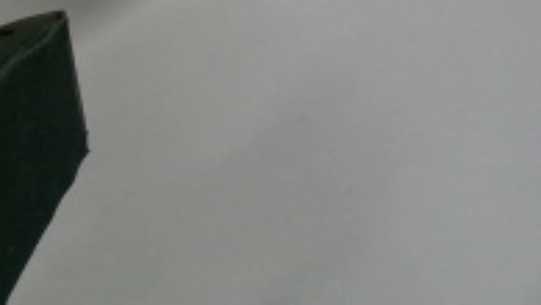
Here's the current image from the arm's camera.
Distance of pixel (534, 29) from camera < 0.34 m?
=> yes
Would you say pixel (409, 56) sits under 0.4 m away from the camera?
=> yes
Is pixel (425, 237) more distant from the camera than 0.3 m?
=> no
please estimate depth for pixel (20, 84)
Tell me briefly.
=> I'd estimate 0.083 m.
Depth estimate for pixel (470, 284), please. Tell me briefly.
=> The depth is 0.197 m.
Estimate the true distance between pixel (409, 56) and pixel (425, 237). Tell me briefly.
=> Straight line: 0.073 m.
is the camera less than 0.4 m away from pixel (129, 23)
=> yes
What's the depth of pixel (339, 112) in this frame? Tell me briefly.
=> Roughly 0.222 m.
